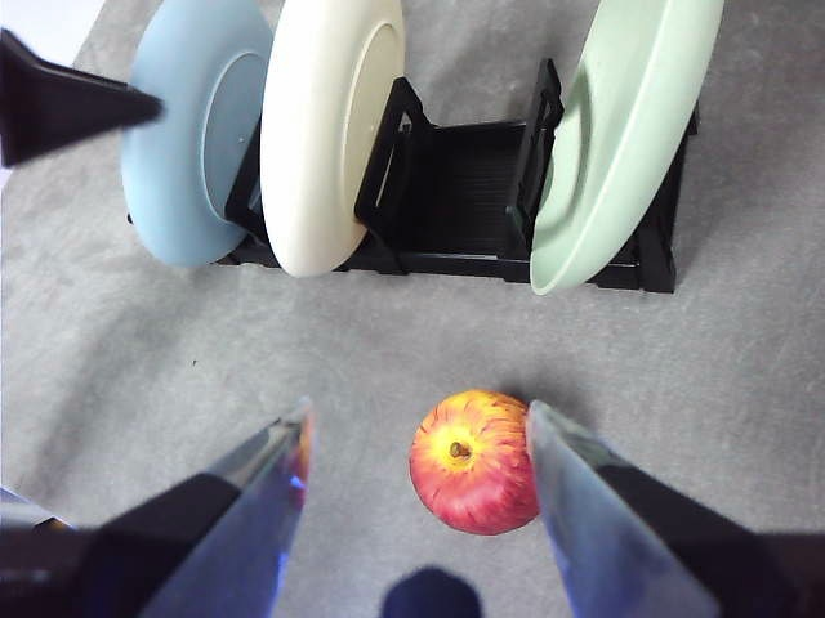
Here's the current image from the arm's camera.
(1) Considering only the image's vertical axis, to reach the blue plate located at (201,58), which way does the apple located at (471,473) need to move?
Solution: up
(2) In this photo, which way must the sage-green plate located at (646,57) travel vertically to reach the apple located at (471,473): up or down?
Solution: down
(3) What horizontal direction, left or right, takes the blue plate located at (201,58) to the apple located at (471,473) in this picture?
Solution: right
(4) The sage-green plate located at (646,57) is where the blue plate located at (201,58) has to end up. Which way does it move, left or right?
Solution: right
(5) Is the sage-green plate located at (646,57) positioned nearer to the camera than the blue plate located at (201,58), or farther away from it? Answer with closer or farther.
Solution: closer
